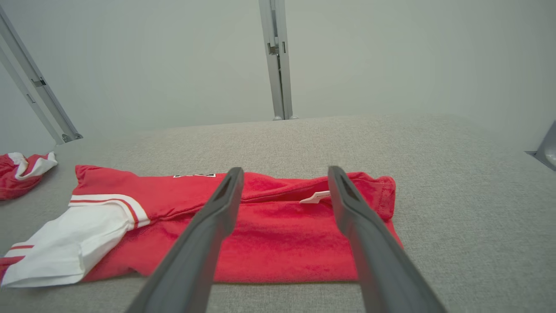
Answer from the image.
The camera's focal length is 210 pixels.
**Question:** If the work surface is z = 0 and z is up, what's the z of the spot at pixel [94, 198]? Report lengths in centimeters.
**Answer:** 2.3 cm

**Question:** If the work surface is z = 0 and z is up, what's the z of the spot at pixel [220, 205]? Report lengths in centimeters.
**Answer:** 15.1 cm

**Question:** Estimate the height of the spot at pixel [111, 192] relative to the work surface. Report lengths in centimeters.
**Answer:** 2.7 cm

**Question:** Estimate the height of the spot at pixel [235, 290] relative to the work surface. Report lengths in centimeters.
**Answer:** 0.0 cm

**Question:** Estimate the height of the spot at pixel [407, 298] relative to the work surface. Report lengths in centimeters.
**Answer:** 14.9 cm

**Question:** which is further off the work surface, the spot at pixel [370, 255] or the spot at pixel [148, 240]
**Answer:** the spot at pixel [370, 255]

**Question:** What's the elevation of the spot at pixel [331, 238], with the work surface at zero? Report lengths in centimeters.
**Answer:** 1.5 cm

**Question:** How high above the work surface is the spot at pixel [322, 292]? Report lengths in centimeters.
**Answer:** 0.0 cm

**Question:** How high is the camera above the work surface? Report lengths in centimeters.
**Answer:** 21.1 cm

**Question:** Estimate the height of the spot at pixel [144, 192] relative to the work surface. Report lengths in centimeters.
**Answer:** 3.3 cm

